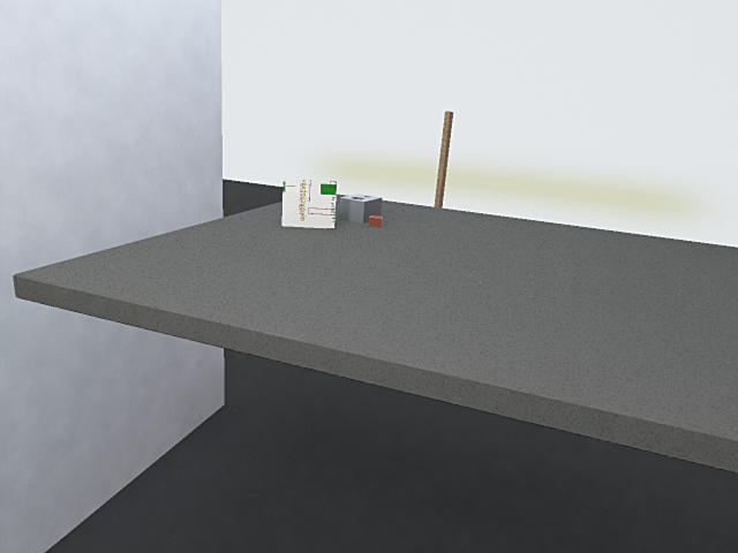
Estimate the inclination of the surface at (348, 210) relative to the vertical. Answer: 0°
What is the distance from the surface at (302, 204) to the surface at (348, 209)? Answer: 12 centimetres
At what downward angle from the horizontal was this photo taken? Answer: 18°
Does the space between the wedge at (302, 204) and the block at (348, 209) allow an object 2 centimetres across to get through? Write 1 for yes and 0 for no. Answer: 0
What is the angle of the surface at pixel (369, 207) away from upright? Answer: 1°
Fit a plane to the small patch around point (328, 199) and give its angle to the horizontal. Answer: 90°
